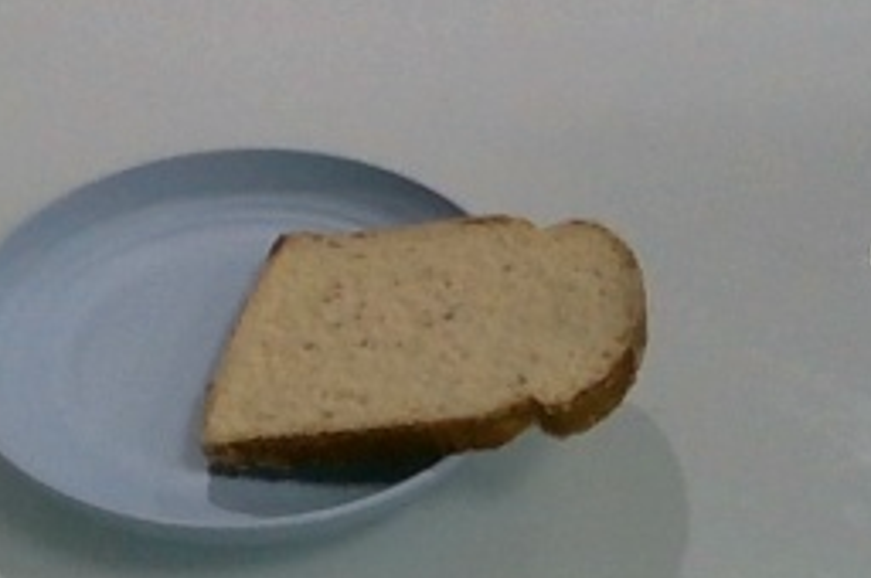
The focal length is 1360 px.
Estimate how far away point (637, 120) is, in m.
0.619
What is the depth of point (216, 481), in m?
0.430
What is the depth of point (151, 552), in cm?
40.9
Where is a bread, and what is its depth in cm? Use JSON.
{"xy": [413, 345], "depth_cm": 43.3}
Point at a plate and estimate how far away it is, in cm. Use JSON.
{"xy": [96, 314], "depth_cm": 50.4}
